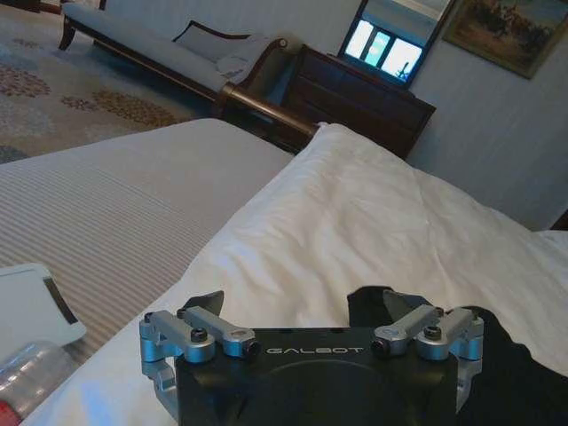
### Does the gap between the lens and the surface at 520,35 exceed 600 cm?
no

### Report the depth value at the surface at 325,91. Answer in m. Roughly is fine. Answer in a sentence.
The depth of the surface at 325,91 is 2.83 m.

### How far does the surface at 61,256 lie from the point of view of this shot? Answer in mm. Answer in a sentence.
In this image, the depth of the surface at 61,256 is roughly 503 mm.

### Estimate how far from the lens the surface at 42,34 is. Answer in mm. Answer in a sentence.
The surface at 42,34 is at a depth of 3097 mm.

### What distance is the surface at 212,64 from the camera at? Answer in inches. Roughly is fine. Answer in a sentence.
The z-distance from the camera to the surface at 212,64 is 118 in.

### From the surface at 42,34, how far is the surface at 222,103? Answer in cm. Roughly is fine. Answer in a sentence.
In the real scene, the surface at 42,34 and the surface at 222,103 are separated by 271 cm, point to point.

